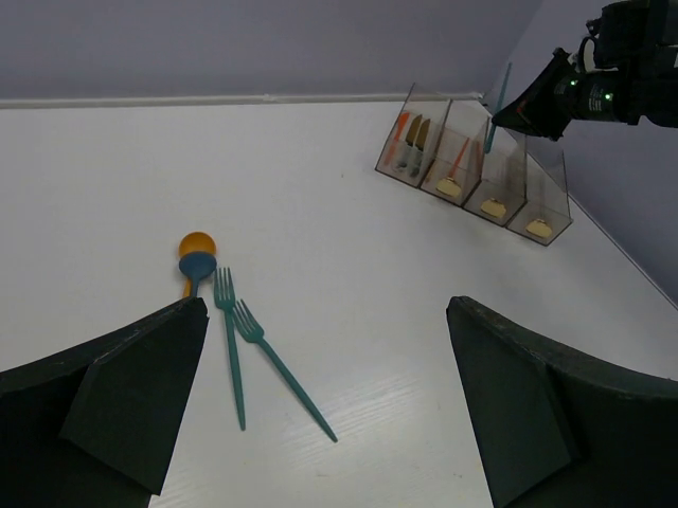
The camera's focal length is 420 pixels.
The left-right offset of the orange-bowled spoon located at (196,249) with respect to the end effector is 16.2 centimetres left.
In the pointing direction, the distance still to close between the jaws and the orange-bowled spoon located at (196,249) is 23.1 centimetres.
